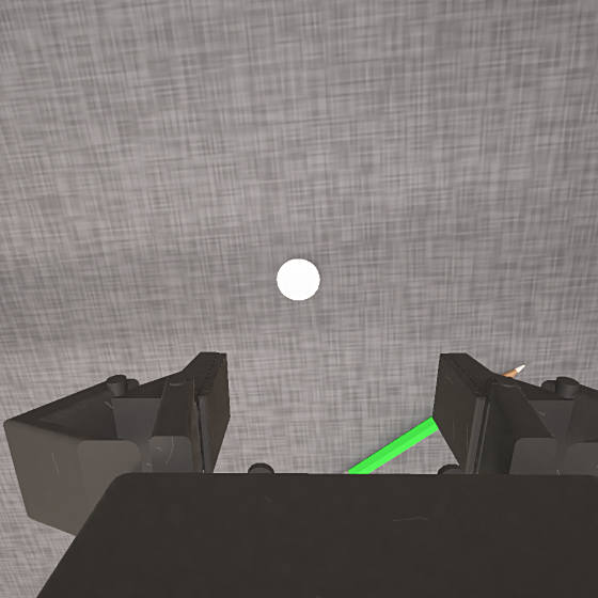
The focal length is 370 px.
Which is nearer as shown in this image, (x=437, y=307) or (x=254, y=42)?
(x=254, y=42)

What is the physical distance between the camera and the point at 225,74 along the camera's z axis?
182 mm

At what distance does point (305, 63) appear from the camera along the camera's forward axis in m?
0.179

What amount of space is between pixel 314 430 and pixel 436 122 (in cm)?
19.4

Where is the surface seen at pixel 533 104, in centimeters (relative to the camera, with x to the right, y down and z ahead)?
(11.6, -9.6, 18.1)

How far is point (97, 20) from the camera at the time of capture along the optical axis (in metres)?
0.177

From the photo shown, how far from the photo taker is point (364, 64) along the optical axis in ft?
0.586

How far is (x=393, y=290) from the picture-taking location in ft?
0.694

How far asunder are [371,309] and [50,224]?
0.620 feet

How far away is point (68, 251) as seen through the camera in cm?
21.1

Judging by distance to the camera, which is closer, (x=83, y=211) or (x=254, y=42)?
(x=254, y=42)

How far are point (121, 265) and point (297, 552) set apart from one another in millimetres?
201

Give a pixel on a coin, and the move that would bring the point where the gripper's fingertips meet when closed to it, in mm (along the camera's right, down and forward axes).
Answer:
(298, 279), offset (-11, -39, 94)

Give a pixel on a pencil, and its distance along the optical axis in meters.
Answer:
(403, 442), 0.232 meters

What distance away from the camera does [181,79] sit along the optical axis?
183 millimetres

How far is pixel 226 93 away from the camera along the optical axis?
0.184 metres

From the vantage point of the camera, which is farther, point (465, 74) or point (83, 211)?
point (83, 211)

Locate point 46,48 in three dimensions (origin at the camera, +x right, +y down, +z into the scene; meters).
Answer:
(-0.125, -0.124, 0.181)
